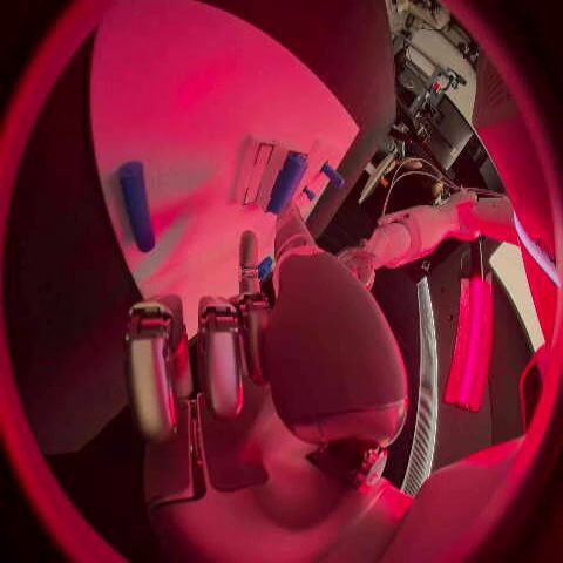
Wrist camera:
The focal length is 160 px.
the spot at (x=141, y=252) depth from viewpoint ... 4 inches
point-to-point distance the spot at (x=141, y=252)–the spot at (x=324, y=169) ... 10 inches
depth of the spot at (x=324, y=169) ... 9 inches
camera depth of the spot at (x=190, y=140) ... 3 inches
